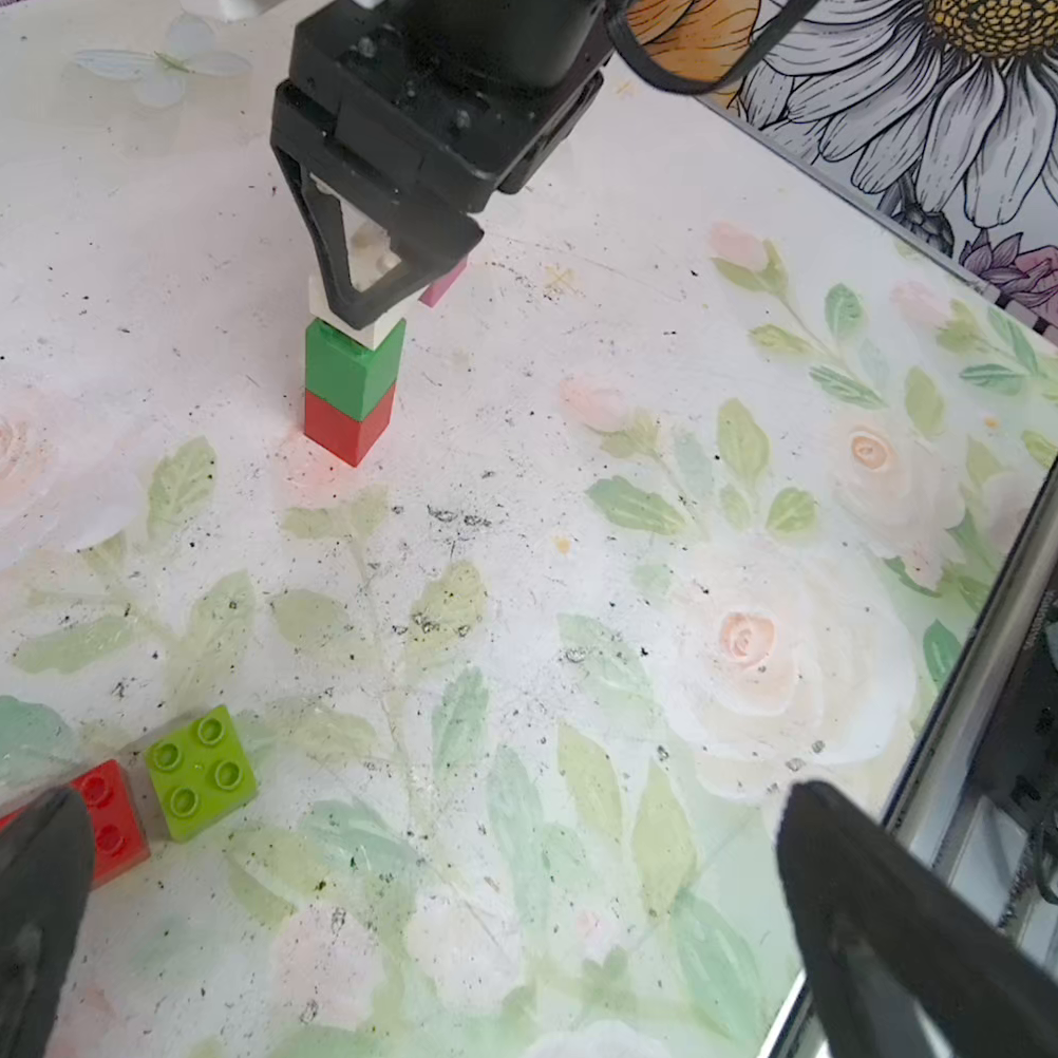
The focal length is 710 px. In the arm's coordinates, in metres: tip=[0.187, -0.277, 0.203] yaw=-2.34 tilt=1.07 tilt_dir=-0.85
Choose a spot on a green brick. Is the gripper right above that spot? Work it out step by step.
Green brick: pixel (203, 775)
Going straight down, the gripper lands at: (366, 898)
Offset right in the picture ≈ -0.060 m
Offset up in the picture ≈ 0.034 m
Picture right, in the arm's axes = (cos(yaw), sin(yaw)) = (cos(-2.34), sin(-2.34)) = (-0.696, -0.718)
Picture up, in the arm's axes = (-sin(yaw), cos(yaw)) = (0.718, -0.696)
Move = offset right × picture right + offset up × picture up = -0.060 × (-0.696, -0.718) + 0.034 × (0.718, -0.696) = (0.066, 0.019) m
Target = tip + move = (0.187, -0.277) + (0.066, 0.019) = (0.253, -0.258) m
Distance to move = √(0.066² + 0.019²) = 0.069 m
Lined up (within 0.02 m)? 0.069 ≥ 0.02, so no
